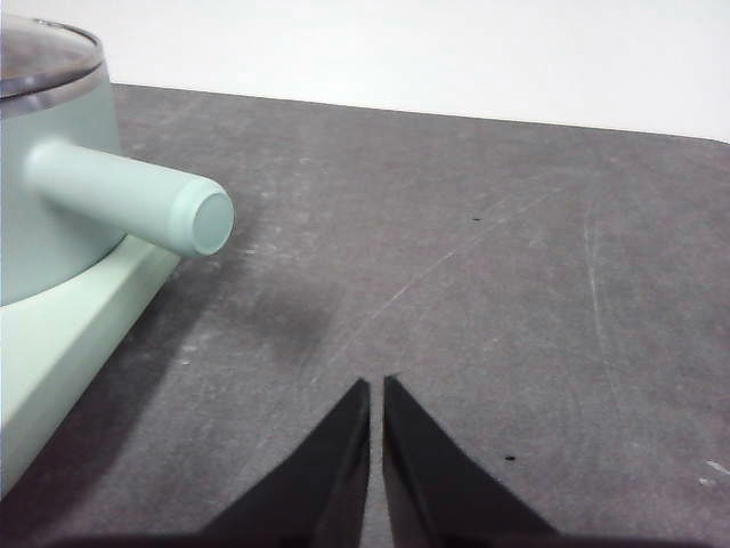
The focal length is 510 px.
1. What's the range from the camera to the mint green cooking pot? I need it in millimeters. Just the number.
207
